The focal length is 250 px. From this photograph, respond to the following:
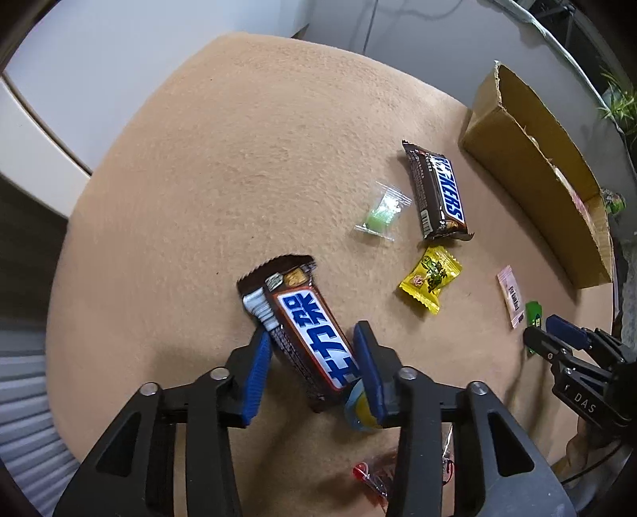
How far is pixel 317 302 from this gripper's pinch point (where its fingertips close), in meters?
0.028

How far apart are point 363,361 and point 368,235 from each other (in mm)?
73

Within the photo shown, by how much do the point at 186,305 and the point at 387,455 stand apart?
0.149m

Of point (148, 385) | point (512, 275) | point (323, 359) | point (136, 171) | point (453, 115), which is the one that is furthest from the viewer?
point (453, 115)

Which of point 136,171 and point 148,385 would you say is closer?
point 148,385

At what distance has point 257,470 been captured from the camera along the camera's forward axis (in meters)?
0.101

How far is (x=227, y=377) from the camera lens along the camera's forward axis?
0.074 meters

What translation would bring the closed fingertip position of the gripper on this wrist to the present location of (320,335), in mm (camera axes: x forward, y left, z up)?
(-26, -3, 3)

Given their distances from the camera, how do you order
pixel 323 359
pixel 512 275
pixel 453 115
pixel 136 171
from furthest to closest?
1. pixel 453 115
2. pixel 512 275
3. pixel 136 171
4. pixel 323 359

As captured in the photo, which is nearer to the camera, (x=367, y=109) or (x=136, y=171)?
(x=136, y=171)

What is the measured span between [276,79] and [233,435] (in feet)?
0.835

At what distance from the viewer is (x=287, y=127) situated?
0.489 ft

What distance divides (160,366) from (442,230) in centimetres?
18.1

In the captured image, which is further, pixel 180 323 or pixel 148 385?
pixel 180 323

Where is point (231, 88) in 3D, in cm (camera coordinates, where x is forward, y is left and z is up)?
(15.3, 6.7, 14.2)

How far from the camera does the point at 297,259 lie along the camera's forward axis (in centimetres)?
11.8

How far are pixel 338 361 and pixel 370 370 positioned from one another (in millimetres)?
22

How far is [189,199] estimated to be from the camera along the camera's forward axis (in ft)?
0.424

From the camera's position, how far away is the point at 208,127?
5.58 inches

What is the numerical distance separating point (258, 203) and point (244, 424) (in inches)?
4.40

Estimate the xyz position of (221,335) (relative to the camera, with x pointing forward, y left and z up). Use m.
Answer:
(0.116, 0.048, -0.037)

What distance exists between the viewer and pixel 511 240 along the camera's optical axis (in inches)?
6.32

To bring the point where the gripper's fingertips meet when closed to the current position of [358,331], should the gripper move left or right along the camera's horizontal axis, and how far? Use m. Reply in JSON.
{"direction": "right", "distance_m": 0.022}

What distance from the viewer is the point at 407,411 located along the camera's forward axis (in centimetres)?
6.1

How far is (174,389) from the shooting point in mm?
69

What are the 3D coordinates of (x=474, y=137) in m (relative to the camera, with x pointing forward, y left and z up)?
(0.153, -0.136, 0.107)

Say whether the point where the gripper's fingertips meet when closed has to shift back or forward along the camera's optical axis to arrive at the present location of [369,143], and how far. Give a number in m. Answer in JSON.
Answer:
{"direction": "forward", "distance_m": 0.025}
